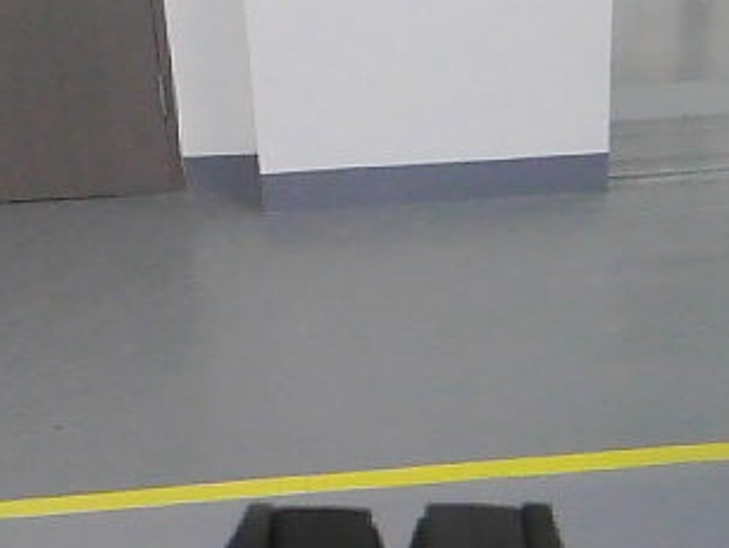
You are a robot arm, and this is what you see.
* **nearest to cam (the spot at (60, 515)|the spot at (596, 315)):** The spot at (60, 515).
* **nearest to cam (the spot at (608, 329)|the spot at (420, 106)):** The spot at (608, 329).
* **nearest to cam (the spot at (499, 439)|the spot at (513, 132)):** The spot at (499, 439).
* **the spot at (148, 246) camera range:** 9.8 feet.
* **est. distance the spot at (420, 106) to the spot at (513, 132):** 0.9 feet.
